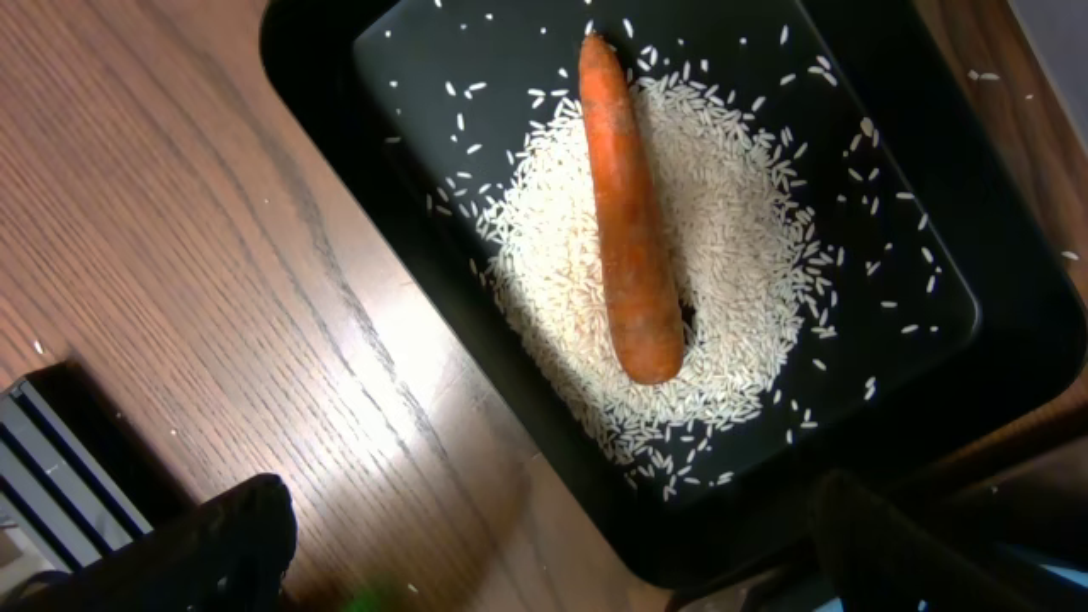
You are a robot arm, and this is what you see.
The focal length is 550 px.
### To grasp the carrot seen at (640, 289), what opening width is needed, in millimeters? Roughly is fine. Format: JSON
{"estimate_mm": 22}

### how long the carrot seen at (640, 289) is, in millimeters? Roughly is fine. Format: JSON
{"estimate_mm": 131}

### I'd like to know the distance between the carrot seen at (640, 289) and the black tray seen at (998, 362). (Unit: millimeters) Roughly is fine. Format: JSON
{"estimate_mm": 147}

